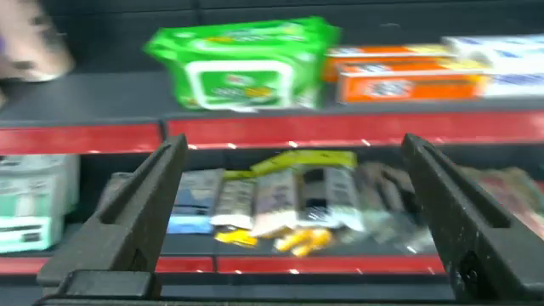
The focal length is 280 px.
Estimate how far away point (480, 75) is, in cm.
36.3
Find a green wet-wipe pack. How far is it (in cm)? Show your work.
Position in the image: (244, 66)
Edge pixels: (240, 23), (245, 111)
Apparent size = sqrt((245 - 240)^2 + (111 - 23)^2) = 88 px
Real size: about 10.6 cm
Distance = focal length * real size / apparent size = 280 * 10.6 / 88 = 33.7 cm
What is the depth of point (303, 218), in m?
0.636
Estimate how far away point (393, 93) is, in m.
0.378
